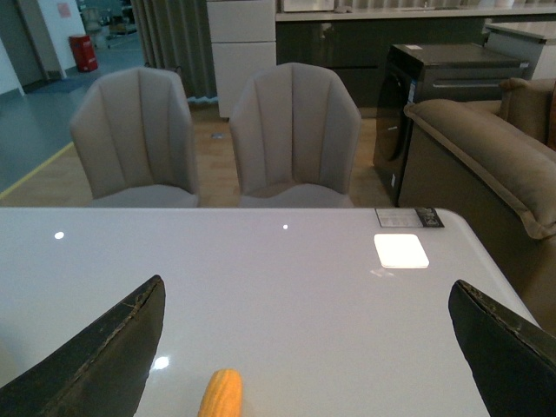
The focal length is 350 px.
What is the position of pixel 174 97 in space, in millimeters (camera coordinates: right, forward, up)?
(-326, 1080, 360)

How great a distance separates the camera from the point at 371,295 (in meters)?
0.575

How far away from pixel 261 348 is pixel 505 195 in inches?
33.77

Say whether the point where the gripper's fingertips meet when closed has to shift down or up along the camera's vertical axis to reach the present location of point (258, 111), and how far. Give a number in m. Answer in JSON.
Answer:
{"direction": "up", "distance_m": 0.338}

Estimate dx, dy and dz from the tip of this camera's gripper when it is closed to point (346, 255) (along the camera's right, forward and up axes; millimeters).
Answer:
(122, 563, -60)

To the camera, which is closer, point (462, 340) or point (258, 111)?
point (462, 340)

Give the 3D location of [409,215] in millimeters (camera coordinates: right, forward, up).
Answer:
(295, 777, -6)

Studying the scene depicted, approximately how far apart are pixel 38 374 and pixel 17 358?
1.791 feet

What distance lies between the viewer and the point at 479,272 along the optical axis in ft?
2.043

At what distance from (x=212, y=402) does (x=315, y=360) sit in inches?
6.29

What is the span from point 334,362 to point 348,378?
0.090 ft

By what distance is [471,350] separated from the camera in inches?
3.53

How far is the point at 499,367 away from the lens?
80 millimetres

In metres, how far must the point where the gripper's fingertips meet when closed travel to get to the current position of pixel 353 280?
0.532

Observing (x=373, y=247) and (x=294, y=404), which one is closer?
(x=294, y=404)

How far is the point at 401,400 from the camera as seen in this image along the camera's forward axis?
42.2 cm

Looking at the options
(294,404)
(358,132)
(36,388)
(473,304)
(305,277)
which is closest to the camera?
(36,388)

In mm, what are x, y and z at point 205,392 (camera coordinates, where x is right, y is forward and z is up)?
(-82, 388, -203)

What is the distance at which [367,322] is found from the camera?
20.70 inches

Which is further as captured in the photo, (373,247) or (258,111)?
(258,111)

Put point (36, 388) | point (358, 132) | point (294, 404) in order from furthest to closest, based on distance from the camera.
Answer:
point (358, 132), point (294, 404), point (36, 388)

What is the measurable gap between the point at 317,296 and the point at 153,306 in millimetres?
509

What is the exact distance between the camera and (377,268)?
63.4 centimetres

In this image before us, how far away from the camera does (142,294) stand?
88 mm

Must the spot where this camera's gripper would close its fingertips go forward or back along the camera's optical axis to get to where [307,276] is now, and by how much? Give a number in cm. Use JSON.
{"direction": "forward", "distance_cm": 51.8}

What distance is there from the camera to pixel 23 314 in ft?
1.794
